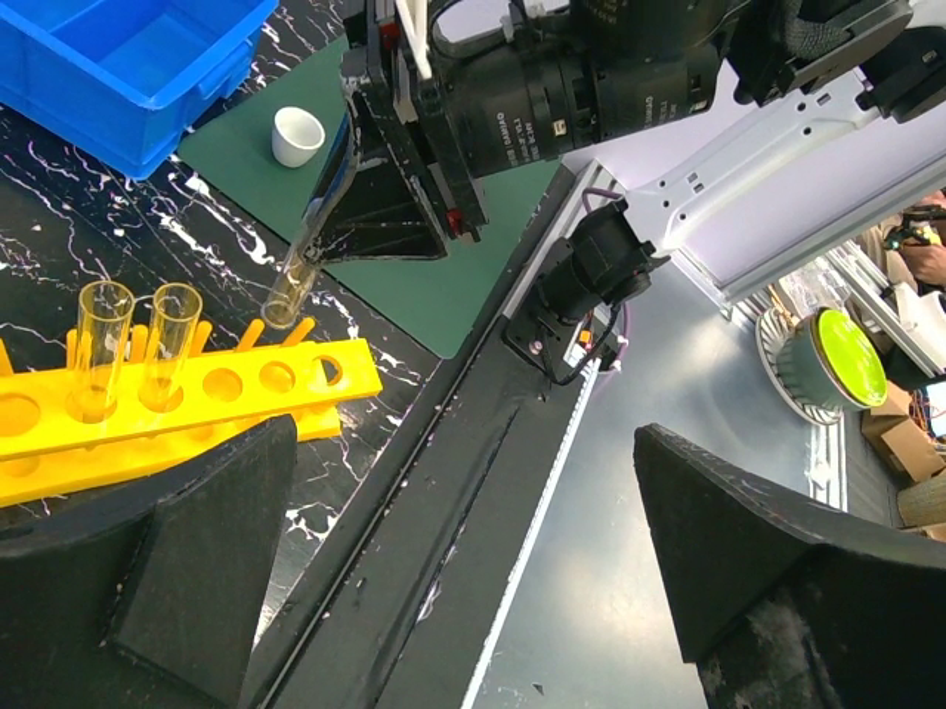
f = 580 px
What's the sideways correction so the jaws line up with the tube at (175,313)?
left by 126 millimetres

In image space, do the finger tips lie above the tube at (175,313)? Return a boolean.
false

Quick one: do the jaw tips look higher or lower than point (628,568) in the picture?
higher

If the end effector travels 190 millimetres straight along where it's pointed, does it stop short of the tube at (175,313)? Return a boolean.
false

